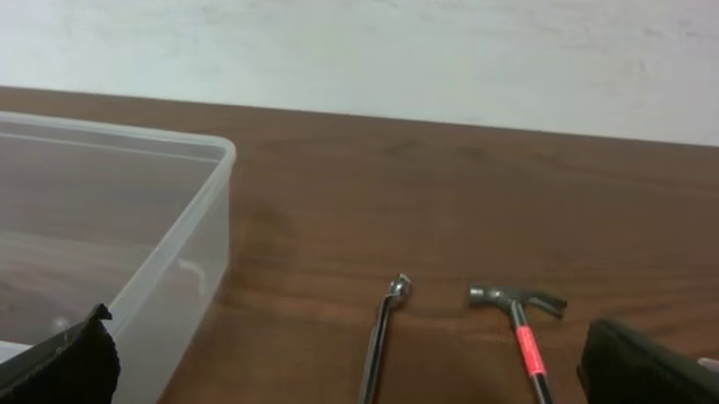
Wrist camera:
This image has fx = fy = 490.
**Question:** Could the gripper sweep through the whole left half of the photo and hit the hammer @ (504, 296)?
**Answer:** no

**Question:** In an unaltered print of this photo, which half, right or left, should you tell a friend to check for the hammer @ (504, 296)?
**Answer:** right

